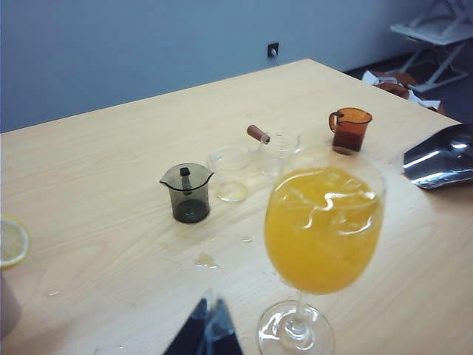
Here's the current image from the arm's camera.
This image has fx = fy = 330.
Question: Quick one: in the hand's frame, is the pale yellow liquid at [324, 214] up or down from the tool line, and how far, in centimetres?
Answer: The TCP, moving up or down in gripper coordinates to center on the pale yellow liquid at [324, 214], needs to go 4.0 cm down.

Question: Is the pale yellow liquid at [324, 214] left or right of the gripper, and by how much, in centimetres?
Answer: For the pale yellow liquid at [324, 214]: 5.8 cm to the right.

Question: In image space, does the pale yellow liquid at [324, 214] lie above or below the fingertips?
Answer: In the image, the pale yellow liquid at [324, 214] is above the fingertips.

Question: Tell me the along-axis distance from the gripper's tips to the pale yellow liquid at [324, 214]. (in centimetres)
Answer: 10.5 cm or so.

